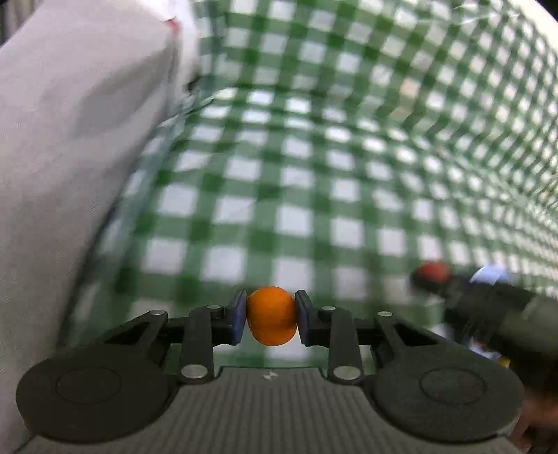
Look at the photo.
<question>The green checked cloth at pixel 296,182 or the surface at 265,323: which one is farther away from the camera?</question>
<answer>The green checked cloth at pixel 296,182</answer>
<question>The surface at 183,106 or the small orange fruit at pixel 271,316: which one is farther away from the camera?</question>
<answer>The surface at 183,106</answer>
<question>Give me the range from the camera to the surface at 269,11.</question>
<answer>27.6 centimeters</answer>
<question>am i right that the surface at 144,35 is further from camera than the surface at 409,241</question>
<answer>No</answer>
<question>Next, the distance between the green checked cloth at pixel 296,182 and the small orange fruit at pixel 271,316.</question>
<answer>19.5 centimeters</answer>
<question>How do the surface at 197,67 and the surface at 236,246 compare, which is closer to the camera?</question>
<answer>The surface at 236,246</answer>
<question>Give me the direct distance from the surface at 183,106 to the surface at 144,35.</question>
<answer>14.6 centimeters</answer>
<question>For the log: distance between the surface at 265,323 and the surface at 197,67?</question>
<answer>35.3 centimeters</answer>
